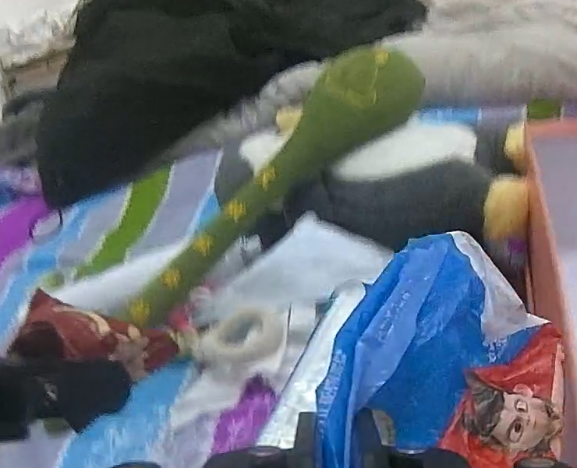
> Please compare the point at 210,409 and the point at 487,35 and say which is nearer to the camera.
The point at 210,409
> Distance from camera to the point at 118,92: does it exceed 30 centimeters?
Yes
> Work out how far the point at 195,265 is from the camera's viewpoint.
46.6 centimeters
> What's farther from the viewpoint: the point at 173,31 or the point at 46,356?
The point at 173,31
> Straight-line distance, the point at 173,31 to the point at 195,265?
42.7 centimeters
> Please report the distance between the lens and the point at 463,193.
42.1 centimeters
> Compute the norm of the vector from the point at 210,409 to the point at 487,35.
60.3 centimeters
